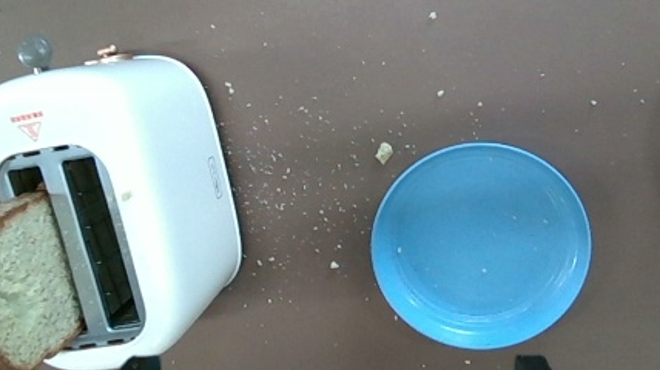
**In image terms, is the slice near (14, 309) left of the end effector? True or false?**
true

**Distance the end effector must still advance to draw even with the blue plate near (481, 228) (cm)?**
That'd be 38.9 centimetres.

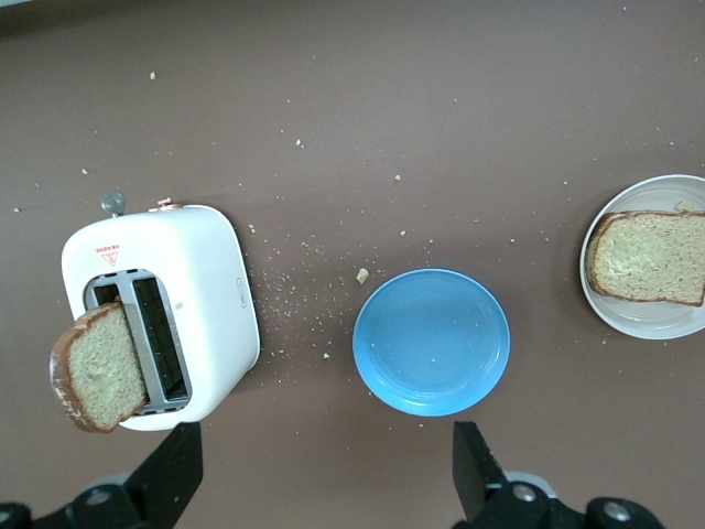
**In image terms, is the slice near (94, 364) left of the end effector? True or false?**
true

**Distance the end effector must still advance to draw even with the slice near (94, 364) (cm)?**
That'd be 21.5 centimetres.

